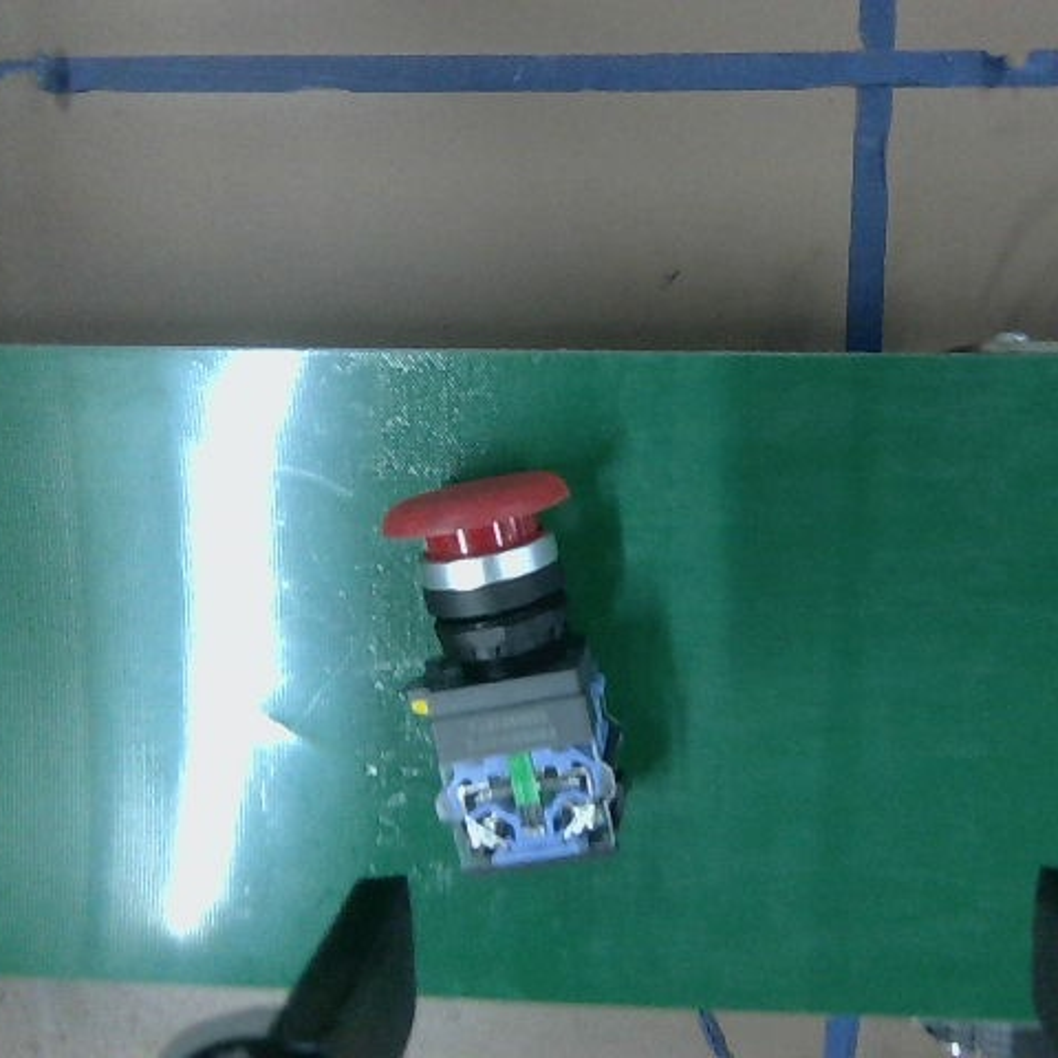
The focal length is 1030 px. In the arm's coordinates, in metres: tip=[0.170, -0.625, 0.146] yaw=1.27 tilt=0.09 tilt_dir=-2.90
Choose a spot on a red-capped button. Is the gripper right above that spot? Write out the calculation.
Red-capped button: pixel (488, 516)
Where the gripper would land: (710, 769)
Error right in the image: about -0.045 m
Error up in the image: about 0.059 m
Image right, in the arm's axes = (cos(yaw), sin(yaw)) = (cos(1.27), sin(1.27)) = (0.296, 0.955)
Image up, in the arm's axes = (-sin(yaw), cos(yaw)) = (-0.955, 0.296)
Move = error right * image right + error up * image up = -0.045 * (0.296, 0.955) + 0.059 * (-0.955, 0.296) = (-0.070, -0.026) m
New position = tip + move = (0.170, -0.625) + (-0.070, -0.026) = (0.100, -0.651) m
Length of the move = sqrt((-0.070)^2 + (-0.026)^2) = 0.075 m
Lined up (within 0.02 m)? 0.075 >= 0.02, so no
